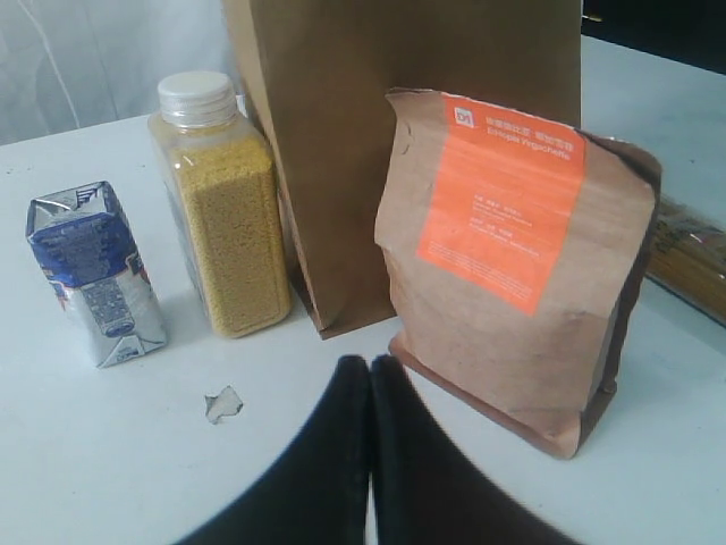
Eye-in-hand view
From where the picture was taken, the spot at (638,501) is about twenty-seven centimetres away.
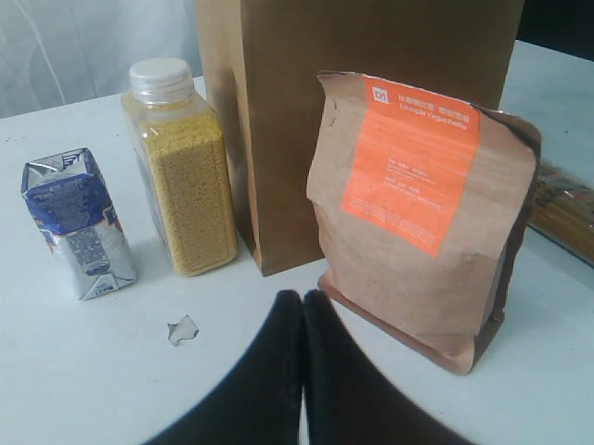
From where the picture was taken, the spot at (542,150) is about fifty-three centimetres away.
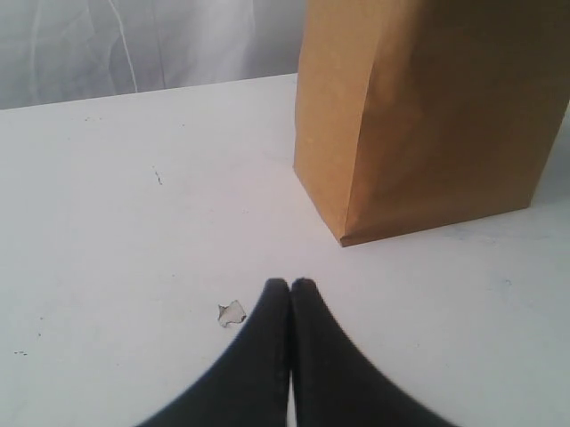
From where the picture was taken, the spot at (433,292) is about thirty-five centimetres away.
